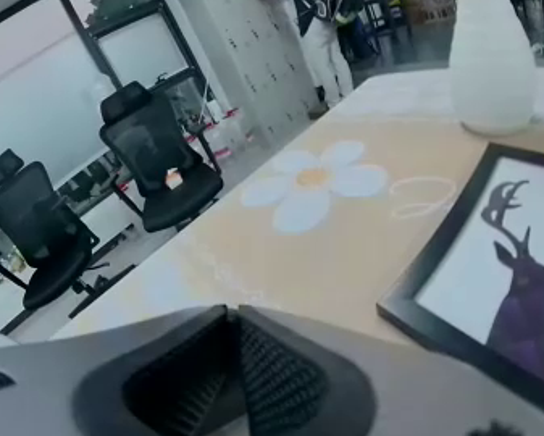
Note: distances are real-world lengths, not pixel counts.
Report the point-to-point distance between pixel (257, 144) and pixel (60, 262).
6.7 feet
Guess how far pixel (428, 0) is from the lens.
9.9 feet
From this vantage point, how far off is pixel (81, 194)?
6.4 feet
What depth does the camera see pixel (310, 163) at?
1.1 feet
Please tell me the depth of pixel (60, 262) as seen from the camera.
3.8 feet
